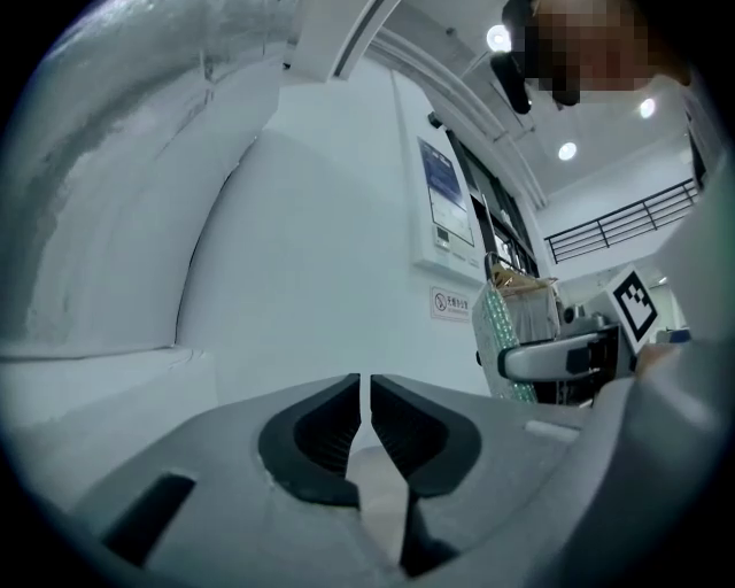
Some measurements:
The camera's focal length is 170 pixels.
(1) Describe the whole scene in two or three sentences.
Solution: A wide fisheye view shows a gripper with dark jaws in front of a plain white wall. To the right are a wall-mounted panel, a small sign, hangers on a rack and a black-and-white square marker. A person with a pixelated face is partly visible at the upper right, under bright ceiling lights.
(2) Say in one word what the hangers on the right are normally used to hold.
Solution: Clothes
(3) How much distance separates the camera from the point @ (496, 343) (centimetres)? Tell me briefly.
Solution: Close to 12.1 centimetres.
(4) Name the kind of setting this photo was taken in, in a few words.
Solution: Indoors, a white-walled room
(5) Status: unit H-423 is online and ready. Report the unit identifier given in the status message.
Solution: H-423
